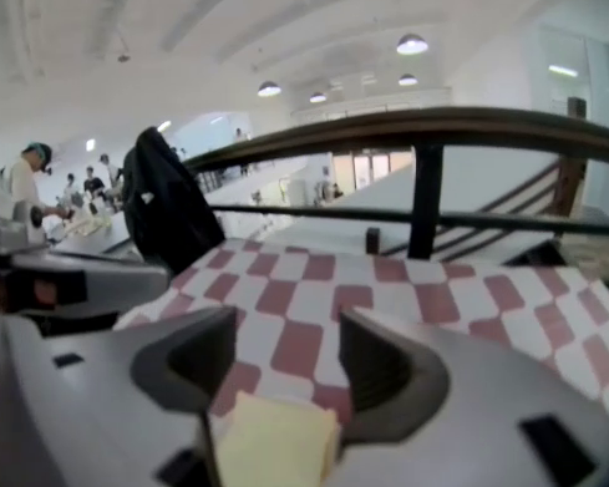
* **deeper object, the spot at pixel x=406, y=233 vs the spot at pixel x=326, y=319:** spot at pixel x=406, y=233
* **the spot at pixel x=295, y=263 distance from viewpoint (m):** 0.43
* **the spot at pixel x=133, y=70 ↔ the spot at pixel x=406, y=64 distance (m):** 6.09
* **depth at the spot at pixel x=437, y=193 (m):** 0.35
* **est. distance the spot at pixel x=151, y=76 to the spot at pixel x=406, y=233 (m):** 5.01
* **straight-line distance the spot at pixel x=295, y=263 to the spot at pixel x=437, y=193 (m):** 0.34
* **range to the spot at pixel x=406, y=64 (m):** 3.18
